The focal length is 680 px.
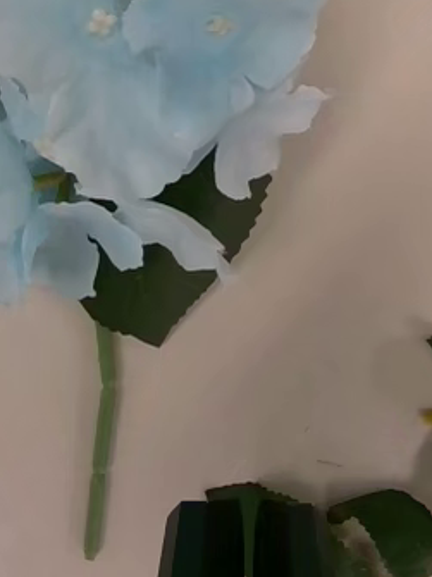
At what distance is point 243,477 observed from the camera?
270 mm

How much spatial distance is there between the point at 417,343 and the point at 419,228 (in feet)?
0.156

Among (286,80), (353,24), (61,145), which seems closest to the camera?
(61,145)

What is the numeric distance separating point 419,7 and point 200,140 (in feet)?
0.509

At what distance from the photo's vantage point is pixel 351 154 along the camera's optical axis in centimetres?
25.0

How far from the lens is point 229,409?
0.859ft

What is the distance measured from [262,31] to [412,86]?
138 mm

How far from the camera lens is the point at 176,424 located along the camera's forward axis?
25.8 centimetres

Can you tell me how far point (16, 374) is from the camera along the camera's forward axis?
23.8 cm

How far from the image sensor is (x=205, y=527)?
0.098m

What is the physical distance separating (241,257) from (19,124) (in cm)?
13.2

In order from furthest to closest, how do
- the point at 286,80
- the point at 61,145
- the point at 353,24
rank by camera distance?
the point at 353,24, the point at 286,80, the point at 61,145

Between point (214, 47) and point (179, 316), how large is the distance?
13.0cm

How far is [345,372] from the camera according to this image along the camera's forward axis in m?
0.271

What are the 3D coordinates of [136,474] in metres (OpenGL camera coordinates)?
(-0.028, -0.066, -0.259)

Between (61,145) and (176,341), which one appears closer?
(61,145)

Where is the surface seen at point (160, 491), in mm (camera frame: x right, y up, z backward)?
(-20, -73, -263)

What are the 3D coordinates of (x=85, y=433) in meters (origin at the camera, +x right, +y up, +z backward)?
(-0.045, -0.050, -0.249)

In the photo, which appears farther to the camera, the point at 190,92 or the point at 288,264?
the point at 288,264

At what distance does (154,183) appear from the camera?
0.438ft

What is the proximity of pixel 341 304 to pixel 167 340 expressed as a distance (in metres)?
0.068

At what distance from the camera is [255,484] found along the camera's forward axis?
27.2 cm

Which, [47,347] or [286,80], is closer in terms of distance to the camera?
[286,80]
